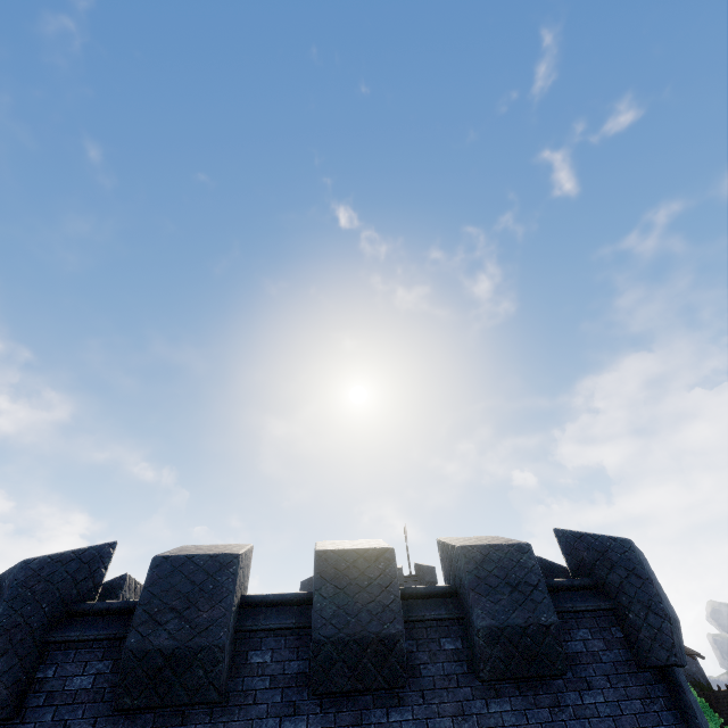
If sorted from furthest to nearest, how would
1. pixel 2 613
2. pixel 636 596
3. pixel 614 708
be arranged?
pixel 636 596 → pixel 614 708 → pixel 2 613

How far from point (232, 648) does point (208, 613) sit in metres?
0.72

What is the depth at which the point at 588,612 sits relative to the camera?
248 inches

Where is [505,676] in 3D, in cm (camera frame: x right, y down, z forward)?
(210, 463, 539)

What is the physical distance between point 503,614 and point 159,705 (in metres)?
5.01

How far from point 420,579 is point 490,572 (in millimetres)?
28756

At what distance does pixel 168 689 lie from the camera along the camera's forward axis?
192 inches

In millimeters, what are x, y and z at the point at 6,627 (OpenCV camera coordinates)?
(-5002, 3682, 5090)

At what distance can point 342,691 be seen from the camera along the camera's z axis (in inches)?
201

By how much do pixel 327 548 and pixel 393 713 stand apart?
2340 millimetres

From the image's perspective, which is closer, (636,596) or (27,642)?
(27,642)

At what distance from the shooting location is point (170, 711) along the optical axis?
196 inches

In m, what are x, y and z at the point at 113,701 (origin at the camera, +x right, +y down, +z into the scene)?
(-3.44, 4.63, 5.00)

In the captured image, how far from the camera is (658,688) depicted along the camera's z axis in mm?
5684

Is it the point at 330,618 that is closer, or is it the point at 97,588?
the point at 330,618

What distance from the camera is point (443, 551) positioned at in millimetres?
7145

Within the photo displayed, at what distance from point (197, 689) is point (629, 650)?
6.72 metres

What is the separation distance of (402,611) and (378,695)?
3.68 ft

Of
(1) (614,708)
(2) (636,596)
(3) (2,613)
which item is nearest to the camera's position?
(3) (2,613)

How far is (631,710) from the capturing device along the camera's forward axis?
547cm

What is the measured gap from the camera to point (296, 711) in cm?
511

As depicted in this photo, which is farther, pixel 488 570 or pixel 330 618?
pixel 488 570

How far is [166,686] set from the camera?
16.1 ft
